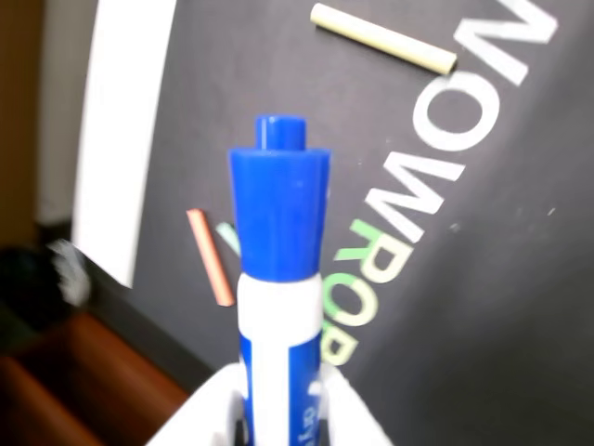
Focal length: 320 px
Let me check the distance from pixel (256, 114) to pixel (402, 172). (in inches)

4.0in

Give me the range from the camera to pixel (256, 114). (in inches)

8.5in

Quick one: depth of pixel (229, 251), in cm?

25.6cm

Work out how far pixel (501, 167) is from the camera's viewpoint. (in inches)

6.6in

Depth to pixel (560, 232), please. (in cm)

16.3cm

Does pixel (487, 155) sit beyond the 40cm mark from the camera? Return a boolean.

False

